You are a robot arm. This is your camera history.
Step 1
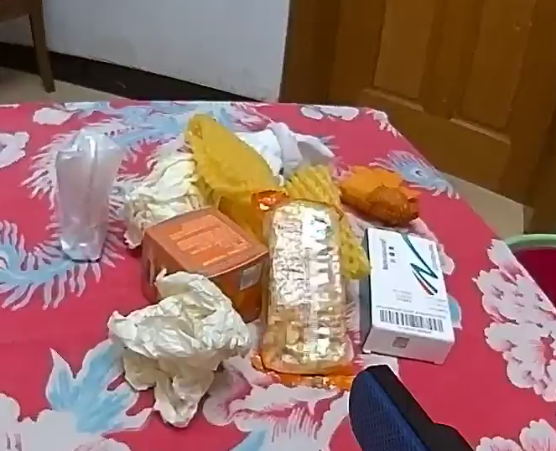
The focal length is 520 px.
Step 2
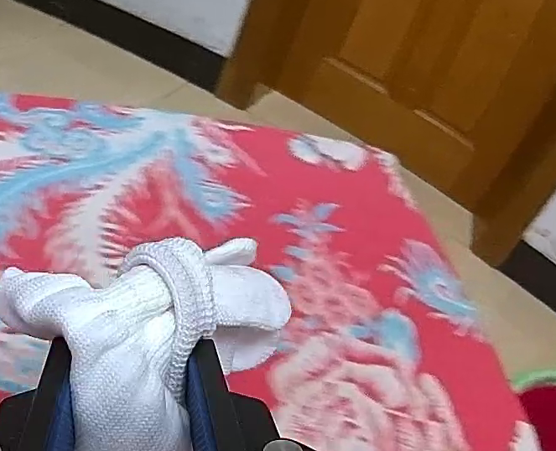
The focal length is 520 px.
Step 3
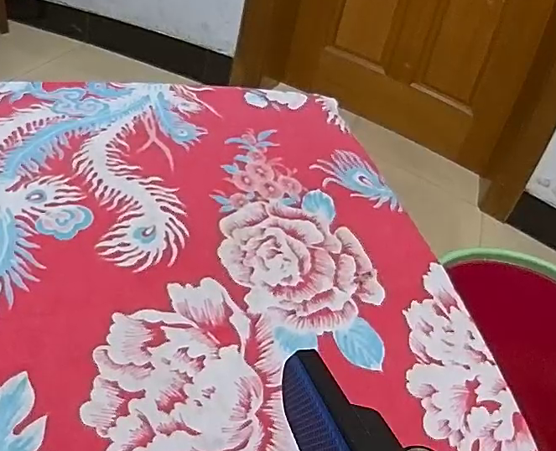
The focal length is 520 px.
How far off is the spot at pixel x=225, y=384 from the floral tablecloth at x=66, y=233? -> Approximately 142 millimetres.
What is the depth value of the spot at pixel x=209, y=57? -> Approximately 1607 millimetres.
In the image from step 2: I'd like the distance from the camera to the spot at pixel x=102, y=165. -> Approximately 284 millimetres.
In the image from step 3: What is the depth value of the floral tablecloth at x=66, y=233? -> Approximately 311 millimetres.
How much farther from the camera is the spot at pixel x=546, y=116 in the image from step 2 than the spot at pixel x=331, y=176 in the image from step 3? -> 900 millimetres.
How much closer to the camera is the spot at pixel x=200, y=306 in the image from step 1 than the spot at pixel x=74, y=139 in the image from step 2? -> 84 millimetres.
